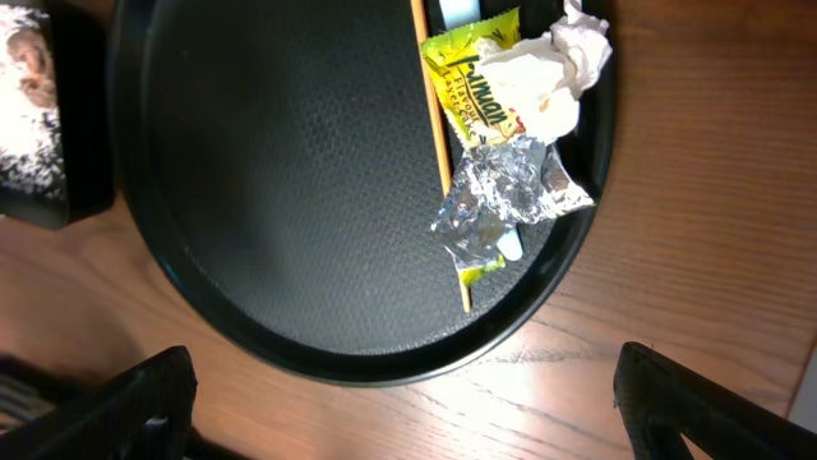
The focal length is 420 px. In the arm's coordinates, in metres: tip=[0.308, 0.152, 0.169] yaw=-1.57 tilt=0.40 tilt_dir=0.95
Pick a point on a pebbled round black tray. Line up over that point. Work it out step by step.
Pebbled round black tray: at (273, 146)
Where the gripper would land: (492, 241)
Gap right in the picture ≈ -0.163 m
Gap up in the picture ≈ 0.051 m
Picture right, in the arm's axes = (cos(yaw), sin(yaw)) = (cos(-1.57), sin(-1.57)) = (0.001, -1.000)
Picture up, in the arm's axes = (-sin(yaw), cos(yaw)) = (1.000, 0.001)
Move = gap right × picture right + gap up × picture up = -0.163 × (0.001, -1.000) + 0.051 × (1.000, 0.001) = (0.051, 0.163) m
Target = tip + move = (0.308, 0.152) + (0.051, 0.163) = (0.359, 0.315) m
Distance to move = √(0.051² + 0.163²) = 0.171 m
Already lined up (within 0.02 m)? 0.171 ≥ 0.02, so no
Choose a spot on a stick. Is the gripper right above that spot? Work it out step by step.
Stick: at (432, 96)
Where the gripper would land: (492, 241)
Gap right in the picture ≈ -0.043 m
Gap up in the picture ≈ 0.082 m
Picture right, in the arm's axes = (cos(yaw), sin(yaw)) = (cos(-1.57), sin(-1.57)) = (0.001, -1.000)
Picture up, in the arm's axes = (-sin(yaw), cos(yaw)) = (1.000, 0.001)
Move = gap right × picture right + gap up × picture up = -0.043 × (0.001, -1.000) + 0.082 × (1.000, 0.001) = (0.082, 0.043) m
Target = tip + move = (0.308, 0.152) + (0.082, 0.043) = (0.390, 0.195) m
Distance to move = √(0.082² + 0.043²) = 0.093 m
Lined up (within 0.02 m)? 0.093 ≥ 0.02, so no
